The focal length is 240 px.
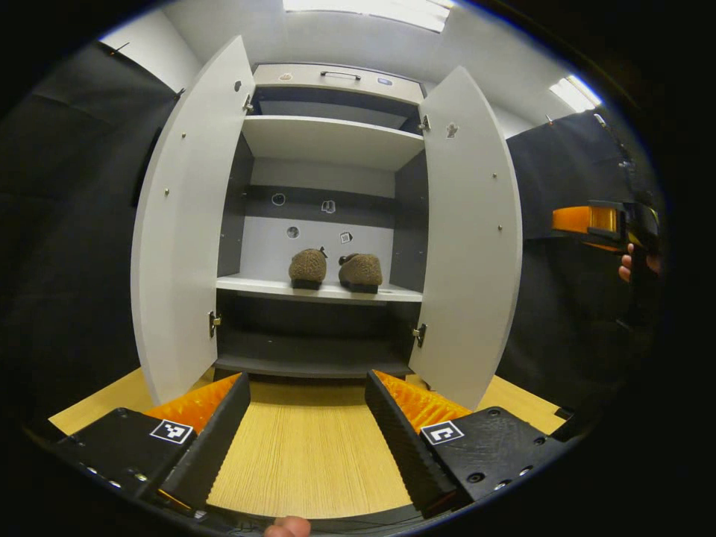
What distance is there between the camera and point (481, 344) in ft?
1.10

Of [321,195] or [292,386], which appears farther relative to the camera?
[321,195]

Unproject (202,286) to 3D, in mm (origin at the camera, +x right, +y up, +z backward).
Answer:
(-290, -38, -378)

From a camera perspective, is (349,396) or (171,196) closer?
(171,196)

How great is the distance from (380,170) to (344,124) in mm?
297

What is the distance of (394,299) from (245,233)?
0.52 metres

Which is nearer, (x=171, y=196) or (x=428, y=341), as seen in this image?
(x=171, y=196)

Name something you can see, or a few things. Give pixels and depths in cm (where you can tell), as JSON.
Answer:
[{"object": "table", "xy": [307, 462]}, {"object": "white shoe cabinet", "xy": [330, 142], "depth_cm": 58.2}]

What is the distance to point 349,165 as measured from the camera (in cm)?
74.2

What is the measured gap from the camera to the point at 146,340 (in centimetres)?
19.0

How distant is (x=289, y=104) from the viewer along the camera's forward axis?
1.875 feet

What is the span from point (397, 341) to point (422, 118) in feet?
2.36

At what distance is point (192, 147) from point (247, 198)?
1.433 ft

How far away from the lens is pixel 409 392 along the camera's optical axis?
117mm

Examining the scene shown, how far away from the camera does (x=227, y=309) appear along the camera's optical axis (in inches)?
22.00

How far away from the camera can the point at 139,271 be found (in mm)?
181

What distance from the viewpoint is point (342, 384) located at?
60.1 cm

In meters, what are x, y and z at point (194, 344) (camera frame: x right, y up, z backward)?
(-0.286, -0.158, -0.331)
